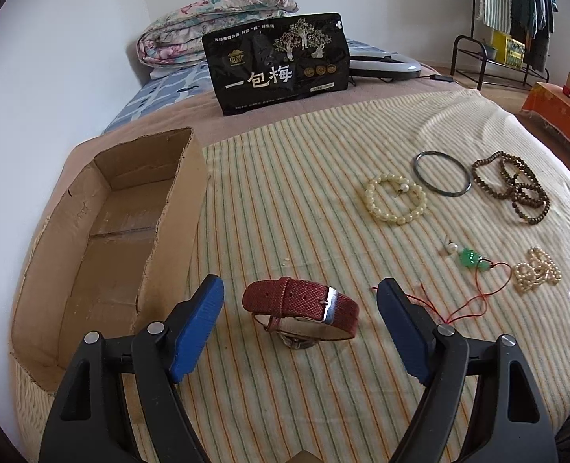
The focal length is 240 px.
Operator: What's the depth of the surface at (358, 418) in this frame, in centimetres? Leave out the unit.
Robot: 11.0
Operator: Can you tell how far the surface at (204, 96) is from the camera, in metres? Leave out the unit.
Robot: 0.447
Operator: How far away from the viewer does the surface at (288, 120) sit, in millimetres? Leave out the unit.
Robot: 307
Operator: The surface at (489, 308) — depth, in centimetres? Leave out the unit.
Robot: 12.8
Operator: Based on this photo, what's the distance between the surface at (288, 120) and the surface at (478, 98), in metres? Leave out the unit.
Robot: 0.414
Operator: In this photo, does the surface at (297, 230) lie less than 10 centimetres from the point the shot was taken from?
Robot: No.
